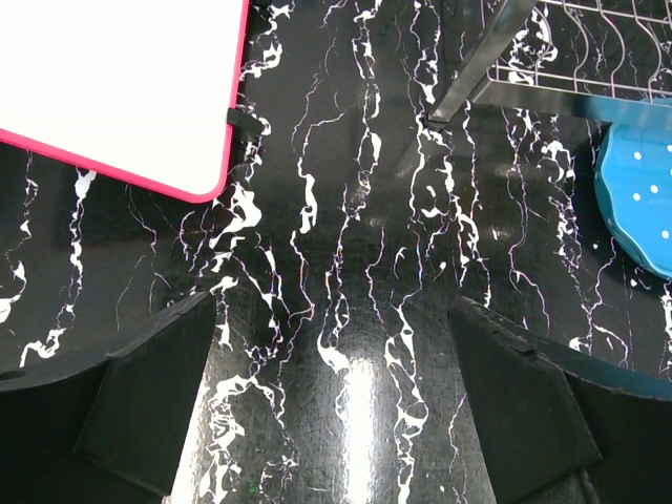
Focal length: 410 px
fingertip distance (the blue plate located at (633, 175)): 392 mm
